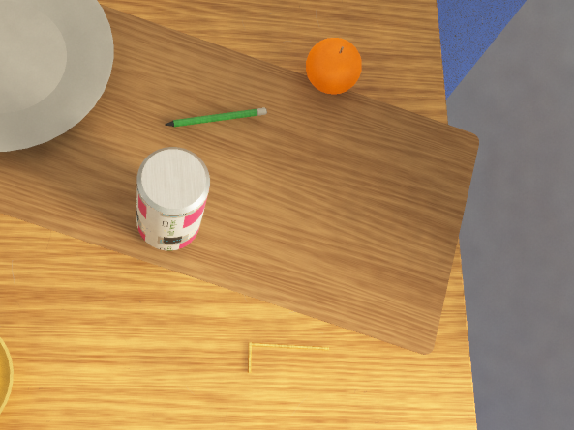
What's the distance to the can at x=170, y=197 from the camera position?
about 68.6 cm
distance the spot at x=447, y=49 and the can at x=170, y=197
about 137.0 cm
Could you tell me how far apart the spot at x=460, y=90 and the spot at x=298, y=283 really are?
about 81.2 cm
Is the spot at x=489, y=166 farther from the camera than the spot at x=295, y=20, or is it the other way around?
the spot at x=489, y=166
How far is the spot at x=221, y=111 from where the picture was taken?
about 85.9 cm
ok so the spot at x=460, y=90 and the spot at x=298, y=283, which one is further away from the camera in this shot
the spot at x=460, y=90
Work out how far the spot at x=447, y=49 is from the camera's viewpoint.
about 190.5 cm
